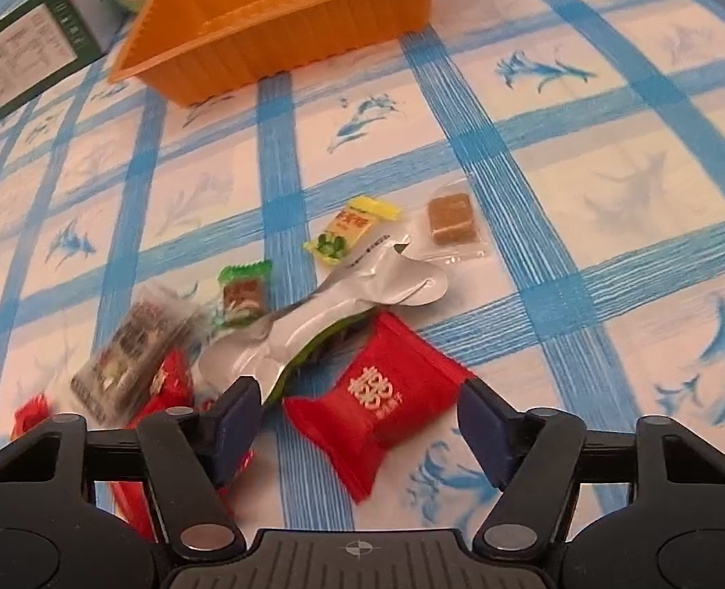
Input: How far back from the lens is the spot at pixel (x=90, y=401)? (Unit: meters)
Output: 0.230 meters from the camera.
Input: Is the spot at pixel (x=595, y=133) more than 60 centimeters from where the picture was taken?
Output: No
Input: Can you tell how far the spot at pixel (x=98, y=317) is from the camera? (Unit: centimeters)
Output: I'd estimate 29.0 centimeters.
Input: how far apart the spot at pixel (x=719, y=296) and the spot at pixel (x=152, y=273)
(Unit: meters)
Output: Approximately 0.303 meters.
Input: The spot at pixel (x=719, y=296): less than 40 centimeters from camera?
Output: Yes
